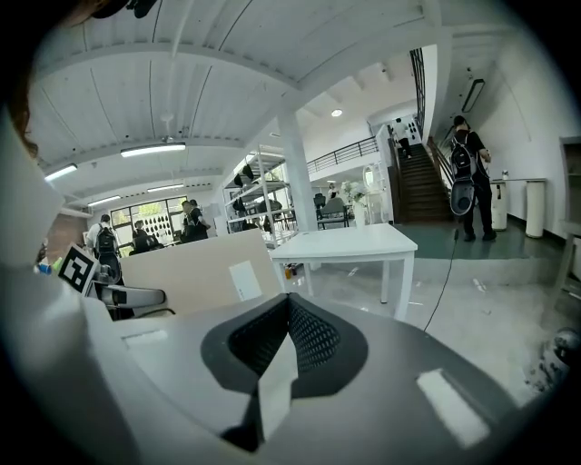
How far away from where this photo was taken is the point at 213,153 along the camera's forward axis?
308.2 cm

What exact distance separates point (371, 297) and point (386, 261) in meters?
0.45

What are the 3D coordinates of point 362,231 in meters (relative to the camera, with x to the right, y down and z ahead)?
(0.523, 0.027, 0.943)

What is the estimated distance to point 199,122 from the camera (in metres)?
1.79

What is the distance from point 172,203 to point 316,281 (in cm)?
621.1

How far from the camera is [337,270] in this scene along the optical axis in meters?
1.95

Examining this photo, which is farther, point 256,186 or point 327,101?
point 327,101

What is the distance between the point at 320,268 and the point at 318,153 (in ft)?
24.34

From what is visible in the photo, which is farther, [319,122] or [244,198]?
[319,122]

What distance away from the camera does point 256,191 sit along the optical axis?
2209mm

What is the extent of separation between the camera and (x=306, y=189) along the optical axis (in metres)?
1.99

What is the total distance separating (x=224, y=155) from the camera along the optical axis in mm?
3341

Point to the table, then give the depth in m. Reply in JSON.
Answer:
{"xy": [349, 244], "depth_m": 0.707}

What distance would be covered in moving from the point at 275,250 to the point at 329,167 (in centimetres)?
755.8

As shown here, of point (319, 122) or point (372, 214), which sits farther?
point (319, 122)

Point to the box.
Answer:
(195, 273)

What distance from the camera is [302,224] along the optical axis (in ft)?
6.68

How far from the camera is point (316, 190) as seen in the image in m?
8.86

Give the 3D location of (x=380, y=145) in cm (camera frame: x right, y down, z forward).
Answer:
(198.7, -182.0, 247.2)
